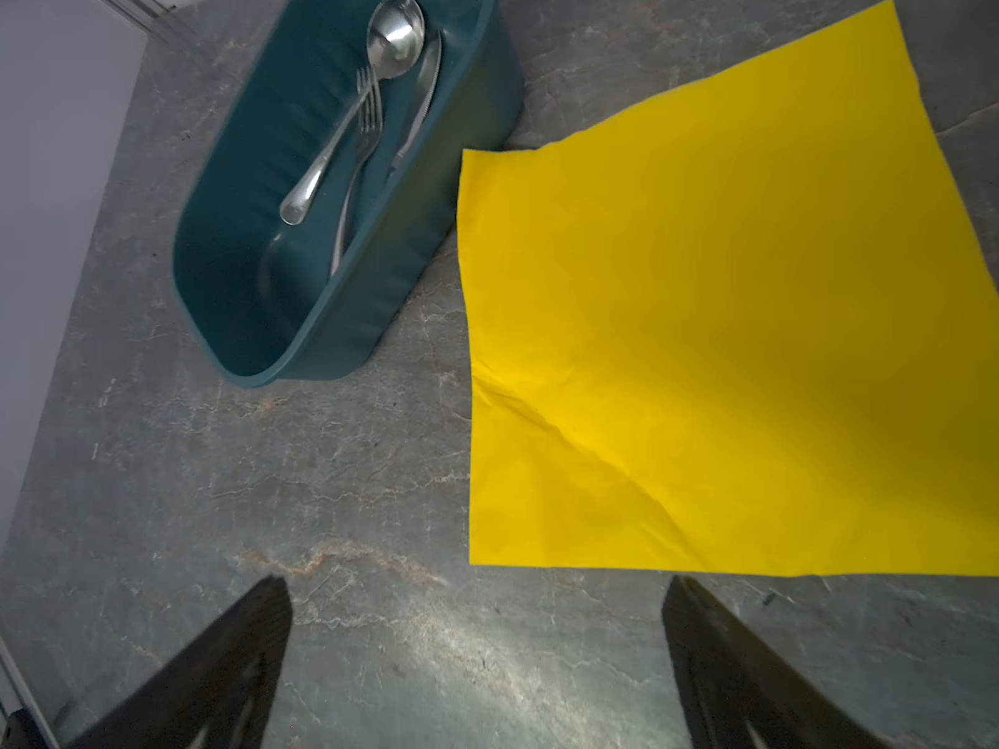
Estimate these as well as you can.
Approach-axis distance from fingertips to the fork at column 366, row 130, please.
0.289 meters
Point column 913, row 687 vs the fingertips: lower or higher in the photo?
lower
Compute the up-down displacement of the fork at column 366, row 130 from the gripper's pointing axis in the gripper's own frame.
0.089 meters up
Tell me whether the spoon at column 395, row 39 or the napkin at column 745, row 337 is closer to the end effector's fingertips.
the napkin
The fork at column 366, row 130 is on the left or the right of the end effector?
left
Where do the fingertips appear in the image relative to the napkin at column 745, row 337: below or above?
below
